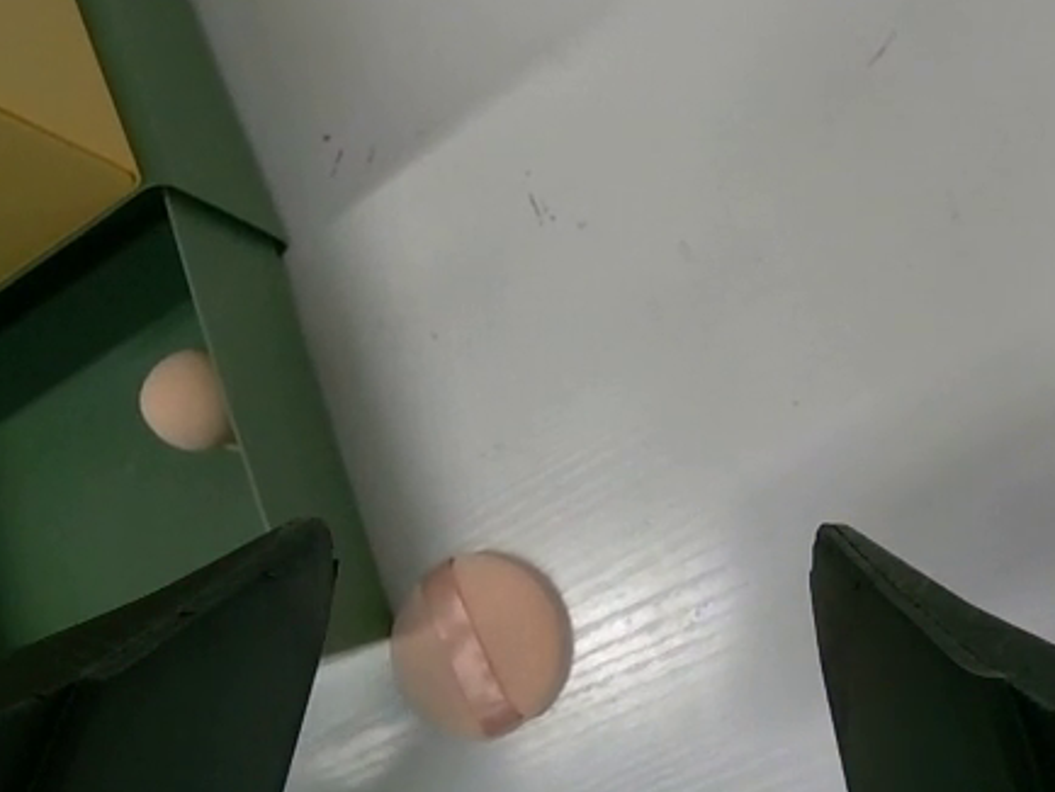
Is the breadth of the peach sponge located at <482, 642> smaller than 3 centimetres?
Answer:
No.
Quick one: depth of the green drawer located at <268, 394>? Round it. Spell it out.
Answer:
Thirty-one centimetres.
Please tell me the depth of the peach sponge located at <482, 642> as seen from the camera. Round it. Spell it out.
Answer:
Thirty-one centimetres.
